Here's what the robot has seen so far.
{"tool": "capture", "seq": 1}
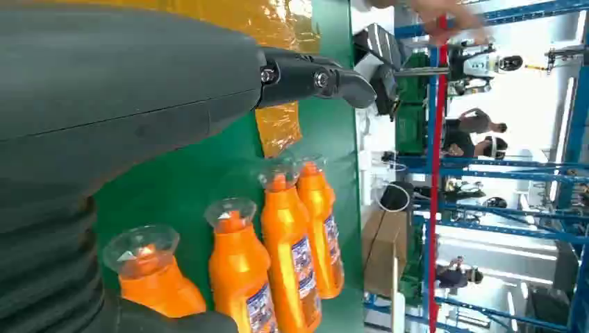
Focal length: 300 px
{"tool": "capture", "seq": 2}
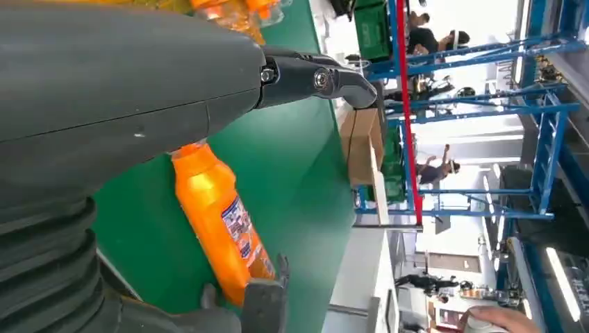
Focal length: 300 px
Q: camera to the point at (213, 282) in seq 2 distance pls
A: 17.8 inches
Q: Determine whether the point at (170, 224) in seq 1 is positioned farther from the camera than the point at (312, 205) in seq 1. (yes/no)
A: no
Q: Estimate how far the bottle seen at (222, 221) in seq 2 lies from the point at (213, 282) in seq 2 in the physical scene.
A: 5.4 inches
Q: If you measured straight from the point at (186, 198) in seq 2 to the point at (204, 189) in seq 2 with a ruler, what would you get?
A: 1.0 inches
